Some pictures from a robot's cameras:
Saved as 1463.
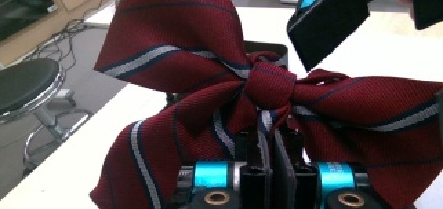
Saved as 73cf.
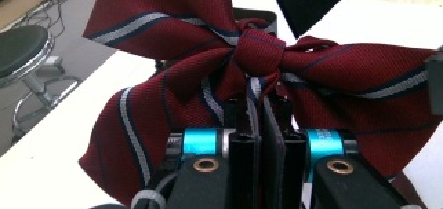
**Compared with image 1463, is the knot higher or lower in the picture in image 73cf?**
higher

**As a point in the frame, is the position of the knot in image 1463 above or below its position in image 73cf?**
below

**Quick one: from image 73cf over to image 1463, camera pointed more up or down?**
up

